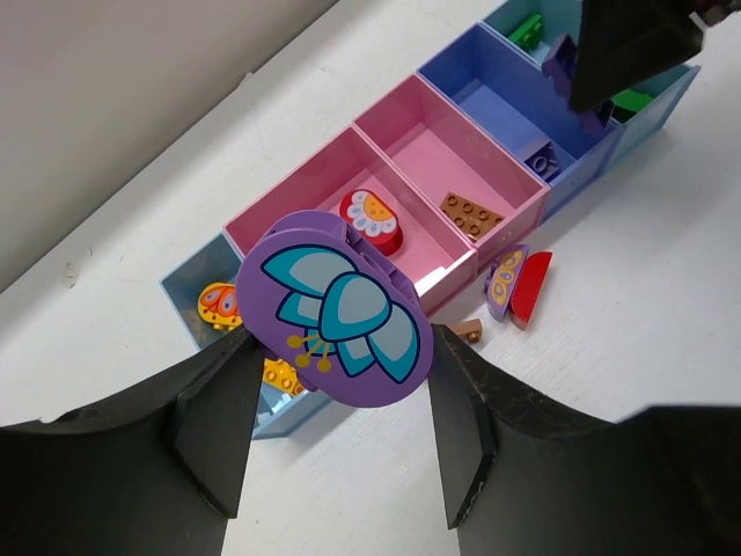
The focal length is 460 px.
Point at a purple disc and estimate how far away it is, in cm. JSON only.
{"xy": [336, 301], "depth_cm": 12.6}
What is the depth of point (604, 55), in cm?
26.3
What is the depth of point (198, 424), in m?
0.091
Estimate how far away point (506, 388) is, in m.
0.090
